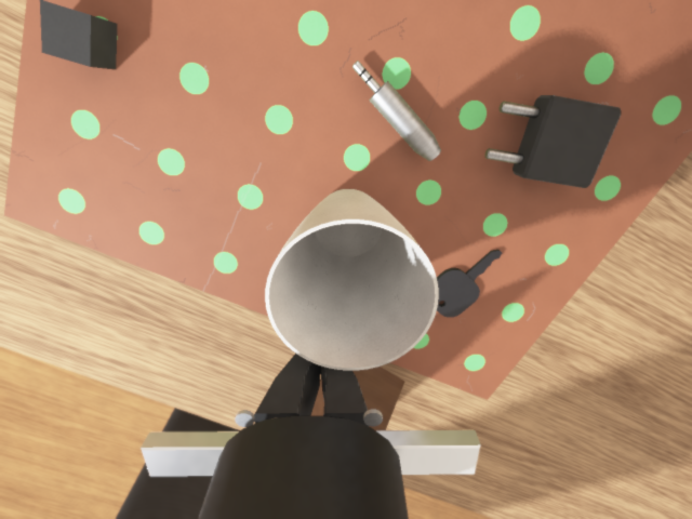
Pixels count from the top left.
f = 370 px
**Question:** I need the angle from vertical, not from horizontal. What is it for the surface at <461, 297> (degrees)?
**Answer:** Approximately 90 deg

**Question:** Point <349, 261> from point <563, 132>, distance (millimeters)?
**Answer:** Approximately 105 mm

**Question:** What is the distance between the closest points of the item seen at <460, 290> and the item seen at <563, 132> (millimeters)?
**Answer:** Approximately 37 mm

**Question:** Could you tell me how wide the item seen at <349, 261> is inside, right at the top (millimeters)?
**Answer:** Approximately 49 mm

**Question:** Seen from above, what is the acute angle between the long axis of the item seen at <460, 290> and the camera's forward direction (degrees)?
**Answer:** Approximately 43 deg

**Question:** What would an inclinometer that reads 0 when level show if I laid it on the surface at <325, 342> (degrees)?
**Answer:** Approximately 85 deg

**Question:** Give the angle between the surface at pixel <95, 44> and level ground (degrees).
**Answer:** Approximately 89 deg

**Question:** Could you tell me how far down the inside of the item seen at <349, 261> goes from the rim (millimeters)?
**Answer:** Approximately 70 mm

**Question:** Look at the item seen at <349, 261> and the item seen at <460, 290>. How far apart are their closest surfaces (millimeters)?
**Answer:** Approximately 38 mm

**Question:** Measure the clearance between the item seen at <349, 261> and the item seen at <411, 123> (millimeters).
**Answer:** Approximately 27 mm

